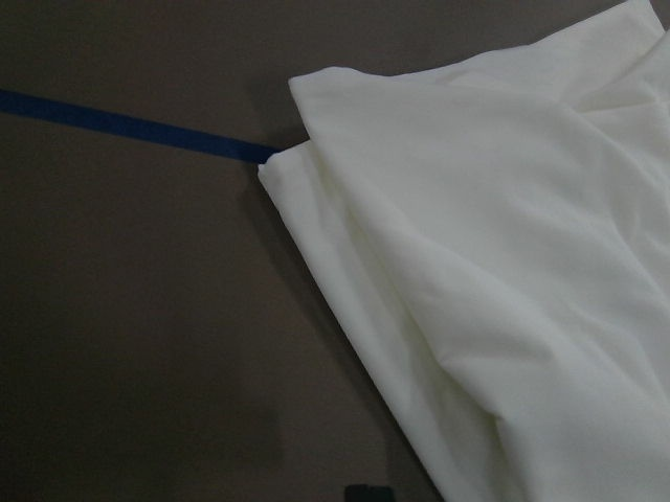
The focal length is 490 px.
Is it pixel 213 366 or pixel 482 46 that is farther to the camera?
pixel 482 46

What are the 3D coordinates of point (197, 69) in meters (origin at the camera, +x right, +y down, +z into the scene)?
(-0.069, -0.092, 0.242)

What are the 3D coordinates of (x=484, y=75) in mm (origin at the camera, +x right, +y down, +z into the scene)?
(80, -96, 263)

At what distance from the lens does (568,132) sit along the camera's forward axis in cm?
25.2

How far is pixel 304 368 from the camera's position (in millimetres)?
218

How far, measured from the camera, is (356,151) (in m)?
0.226

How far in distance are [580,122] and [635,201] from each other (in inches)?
2.02

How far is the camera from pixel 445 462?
0.695 feet

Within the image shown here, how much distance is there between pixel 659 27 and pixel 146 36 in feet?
1.054

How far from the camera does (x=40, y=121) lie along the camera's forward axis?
0.715 ft

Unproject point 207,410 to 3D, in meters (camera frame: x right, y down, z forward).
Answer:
(-0.054, 0.066, 0.204)

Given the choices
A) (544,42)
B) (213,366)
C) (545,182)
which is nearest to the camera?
(213,366)

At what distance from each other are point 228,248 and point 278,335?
0.046m

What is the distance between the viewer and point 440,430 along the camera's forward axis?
21.4cm

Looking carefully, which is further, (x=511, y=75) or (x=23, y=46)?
(x=511, y=75)

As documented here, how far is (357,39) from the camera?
0.885ft

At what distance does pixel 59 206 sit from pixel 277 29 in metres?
0.142

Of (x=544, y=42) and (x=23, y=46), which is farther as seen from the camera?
(x=544, y=42)

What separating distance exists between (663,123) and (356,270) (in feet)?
0.672

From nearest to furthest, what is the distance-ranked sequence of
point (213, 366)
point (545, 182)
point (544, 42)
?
1. point (213, 366)
2. point (545, 182)
3. point (544, 42)

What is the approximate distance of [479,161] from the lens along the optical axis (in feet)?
0.789

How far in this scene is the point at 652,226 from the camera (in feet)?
0.849

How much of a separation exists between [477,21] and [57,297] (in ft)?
0.900
